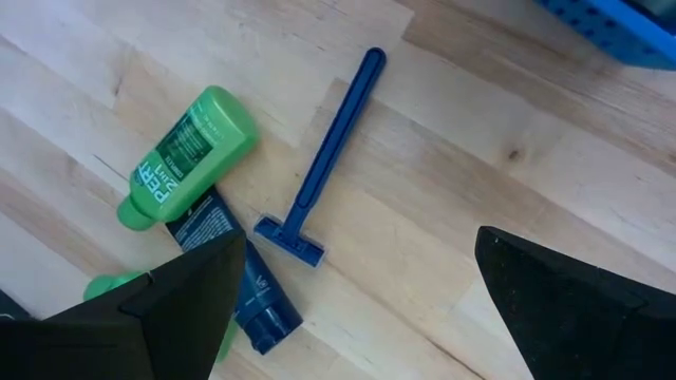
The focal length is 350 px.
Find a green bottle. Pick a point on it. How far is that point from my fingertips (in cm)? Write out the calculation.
Where the fingertips would meet: at (369, 247), depth ≈ 10.9 cm
Green bottle: at (190, 153), depth ≈ 17.5 cm
Ahead = object depth − fingertip depth = 17.5 − 10.9 = 6.6 cm
Right of the fingertips ≈ -8.5 cm
Down from the fingertips ≈ -3.6 cm
Total distance = √(ahead² + right² + down²) = √(6.6² + (-8.5)² + (-3.6)²) = 11.3 cm
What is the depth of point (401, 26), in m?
0.164
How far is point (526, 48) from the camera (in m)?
0.151
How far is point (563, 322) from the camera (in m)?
0.077
